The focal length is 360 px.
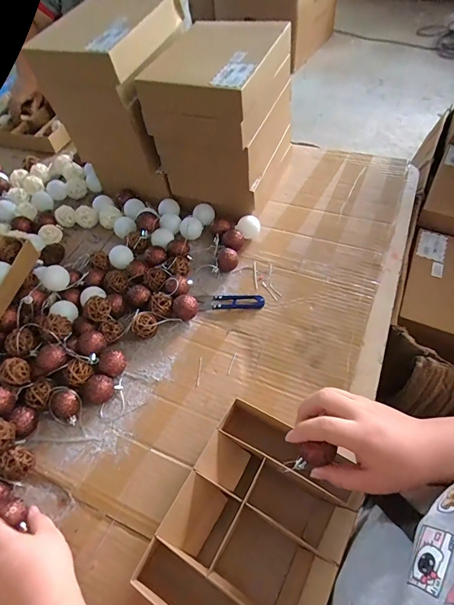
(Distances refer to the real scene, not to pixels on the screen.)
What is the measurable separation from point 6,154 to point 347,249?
820 millimetres

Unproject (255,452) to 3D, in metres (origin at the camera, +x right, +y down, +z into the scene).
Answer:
(0.032, 0.170, 0.403)

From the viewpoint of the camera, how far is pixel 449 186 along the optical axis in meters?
0.692

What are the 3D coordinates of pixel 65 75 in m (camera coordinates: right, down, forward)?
(-0.238, -0.335, 0.527)

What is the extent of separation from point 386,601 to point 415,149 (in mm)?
2466

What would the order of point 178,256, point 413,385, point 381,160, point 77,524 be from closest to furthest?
point 77,524, point 413,385, point 178,256, point 381,160

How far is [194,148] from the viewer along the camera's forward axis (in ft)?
1.818

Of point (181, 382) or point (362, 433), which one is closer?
point (362, 433)

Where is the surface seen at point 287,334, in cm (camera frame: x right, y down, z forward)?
(8.7, 4.7, 51.7)

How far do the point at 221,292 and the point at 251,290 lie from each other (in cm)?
4.8

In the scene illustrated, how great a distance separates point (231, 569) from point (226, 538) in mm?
27

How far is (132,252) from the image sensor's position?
61.4cm

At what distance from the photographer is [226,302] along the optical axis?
0.554 meters

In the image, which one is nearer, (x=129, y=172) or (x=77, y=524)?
(x=77, y=524)

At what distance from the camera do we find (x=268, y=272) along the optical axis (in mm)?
586

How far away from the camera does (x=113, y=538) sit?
1.290ft

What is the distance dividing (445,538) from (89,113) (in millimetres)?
684

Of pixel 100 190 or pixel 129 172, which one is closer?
pixel 129 172

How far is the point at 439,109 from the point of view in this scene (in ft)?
7.398

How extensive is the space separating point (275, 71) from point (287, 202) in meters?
0.216

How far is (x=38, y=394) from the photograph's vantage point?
462 millimetres

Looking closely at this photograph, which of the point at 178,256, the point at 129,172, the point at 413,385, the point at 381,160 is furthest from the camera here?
the point at 381,160

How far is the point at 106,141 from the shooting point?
24.14 inches
